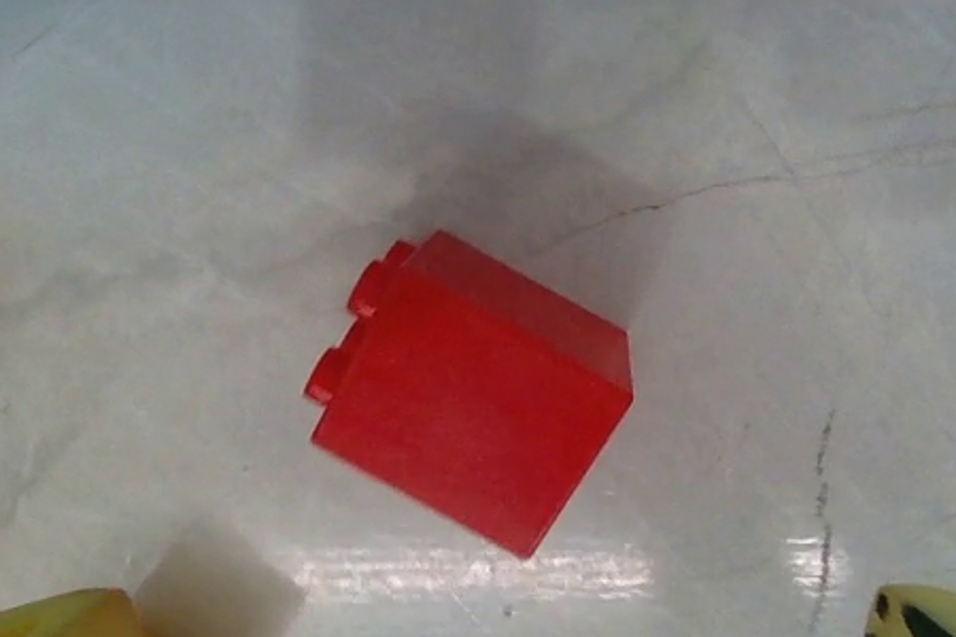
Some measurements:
Input: In this picture, how far from the camera is the red lego?
Output: Roughly 0.121 metres
Input: Could you tell me the width of the red lego?
Output: Roughly 0.040 metres
